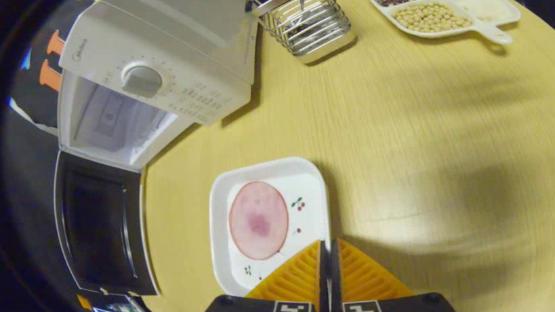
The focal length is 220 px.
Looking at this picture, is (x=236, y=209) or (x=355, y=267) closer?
(x=355, y=267)

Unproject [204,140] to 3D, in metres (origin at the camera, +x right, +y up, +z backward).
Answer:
(-0.111, 0.027, -0.314)

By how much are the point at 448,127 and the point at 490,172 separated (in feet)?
0.157

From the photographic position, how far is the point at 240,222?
0.674ft

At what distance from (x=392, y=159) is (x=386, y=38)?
0.141 meters

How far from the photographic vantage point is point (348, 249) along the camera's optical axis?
0.383 feet

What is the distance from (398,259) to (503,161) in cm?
10.5

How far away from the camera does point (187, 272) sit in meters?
0.276

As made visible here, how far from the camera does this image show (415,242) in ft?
0.361

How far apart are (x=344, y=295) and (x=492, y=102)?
0.171 metres

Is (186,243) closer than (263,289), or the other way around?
(263,289)

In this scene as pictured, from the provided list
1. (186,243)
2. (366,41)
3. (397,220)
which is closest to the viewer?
(397,220)

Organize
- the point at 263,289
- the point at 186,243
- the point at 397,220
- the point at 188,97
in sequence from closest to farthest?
the point at 263,289 → the point at 397,220 → the point at 188,97 → the point at 186,243

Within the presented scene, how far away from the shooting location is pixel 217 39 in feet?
0.702

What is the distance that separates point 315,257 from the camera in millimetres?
116

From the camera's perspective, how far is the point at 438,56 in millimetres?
127

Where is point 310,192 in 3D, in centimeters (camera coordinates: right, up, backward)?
(2.5, -3.2, -16.7)

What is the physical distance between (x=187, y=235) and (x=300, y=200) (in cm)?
21.7

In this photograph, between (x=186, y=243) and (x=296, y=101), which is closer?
(x=296, y=101)

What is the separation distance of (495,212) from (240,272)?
228mm

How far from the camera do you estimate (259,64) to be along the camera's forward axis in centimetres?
28.0

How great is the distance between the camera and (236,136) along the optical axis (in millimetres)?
262

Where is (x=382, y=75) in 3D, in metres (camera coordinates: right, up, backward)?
(0.087, 0.080, -0.159)
